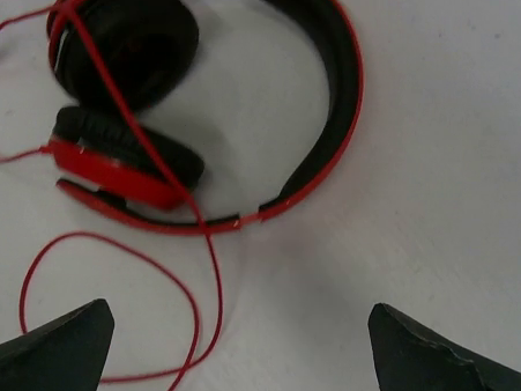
the headphones at column 144, row 32 side relative to gripper (left/right) - Left
gripper advance to level with the headphones at column 144, row 32 - 7.0 inches
